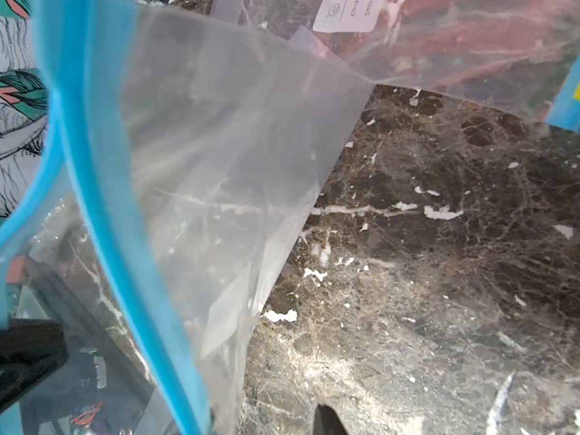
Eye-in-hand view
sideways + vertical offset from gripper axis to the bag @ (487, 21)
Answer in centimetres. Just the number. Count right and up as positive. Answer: 13.8, 10.9
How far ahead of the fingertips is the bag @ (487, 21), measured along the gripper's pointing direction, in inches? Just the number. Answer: 6.8
